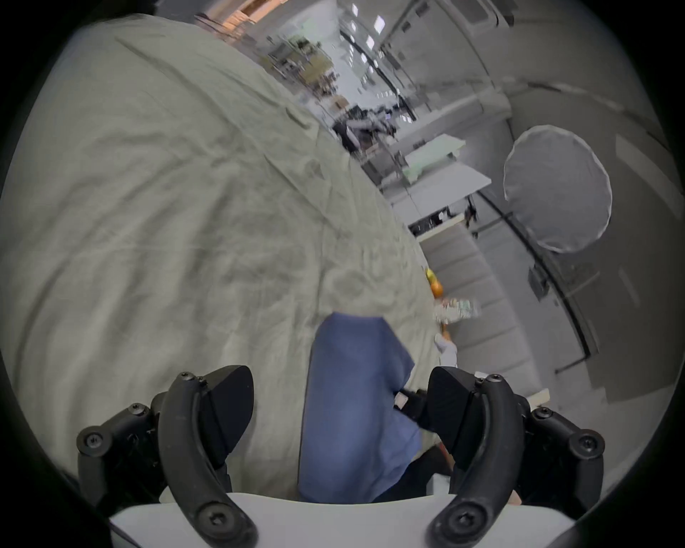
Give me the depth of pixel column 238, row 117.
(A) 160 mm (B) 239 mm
B
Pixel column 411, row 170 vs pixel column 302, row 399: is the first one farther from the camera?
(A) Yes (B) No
A
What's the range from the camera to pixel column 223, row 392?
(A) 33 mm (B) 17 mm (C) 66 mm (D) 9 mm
C
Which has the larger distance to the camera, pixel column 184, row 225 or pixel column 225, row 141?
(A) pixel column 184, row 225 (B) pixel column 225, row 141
B
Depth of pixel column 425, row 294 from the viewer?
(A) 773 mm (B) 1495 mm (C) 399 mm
A
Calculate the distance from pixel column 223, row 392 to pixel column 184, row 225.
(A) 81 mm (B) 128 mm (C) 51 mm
B
